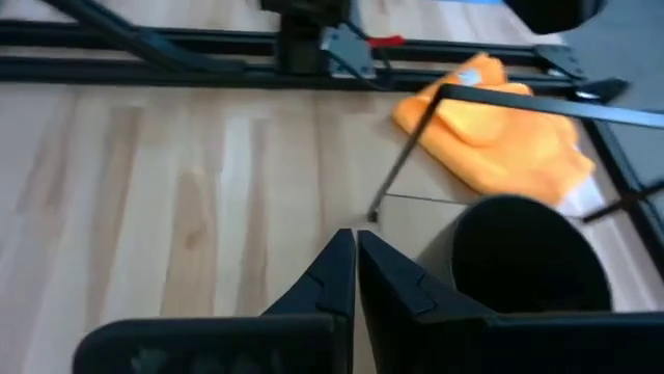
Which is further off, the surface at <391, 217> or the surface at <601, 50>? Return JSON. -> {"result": "surface at <601, 50>"}
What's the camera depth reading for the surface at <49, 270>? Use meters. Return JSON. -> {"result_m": 0.280}
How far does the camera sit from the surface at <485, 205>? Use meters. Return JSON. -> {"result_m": 0.169}
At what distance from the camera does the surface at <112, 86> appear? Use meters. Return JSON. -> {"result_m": 0.371}
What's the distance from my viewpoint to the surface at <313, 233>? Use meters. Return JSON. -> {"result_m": 0.325}
